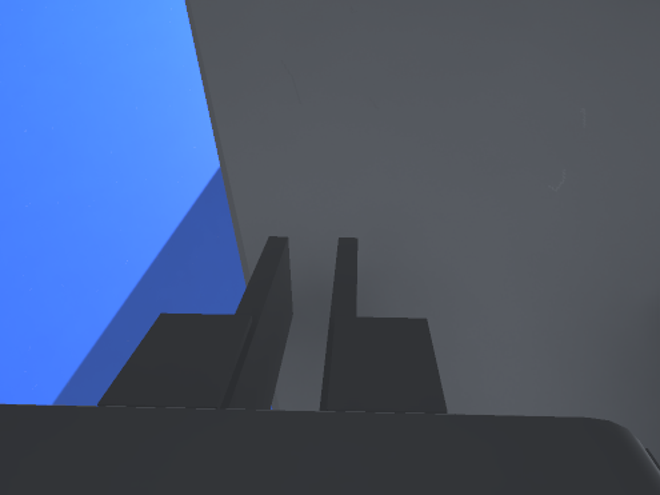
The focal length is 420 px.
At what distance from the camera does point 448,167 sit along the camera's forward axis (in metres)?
0.11

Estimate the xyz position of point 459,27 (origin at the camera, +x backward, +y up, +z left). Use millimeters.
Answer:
(-128, 69, -41)

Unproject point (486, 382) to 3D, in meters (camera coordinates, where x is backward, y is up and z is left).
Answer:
(-0.097, -0.031, -0.036)

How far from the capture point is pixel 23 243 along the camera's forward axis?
2.617ft

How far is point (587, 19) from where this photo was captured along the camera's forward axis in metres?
0.12

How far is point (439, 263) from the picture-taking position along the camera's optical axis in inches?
4.17

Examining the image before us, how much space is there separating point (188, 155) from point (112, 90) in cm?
23.7

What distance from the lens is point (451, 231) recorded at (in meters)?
0.11

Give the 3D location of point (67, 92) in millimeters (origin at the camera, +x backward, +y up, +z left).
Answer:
(-894, 322, 539)

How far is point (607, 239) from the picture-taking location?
4.11 inches

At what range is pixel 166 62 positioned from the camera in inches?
35.49

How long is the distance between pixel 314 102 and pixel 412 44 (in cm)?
3.6

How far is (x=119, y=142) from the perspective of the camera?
2.785 feet

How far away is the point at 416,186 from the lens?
0.11m
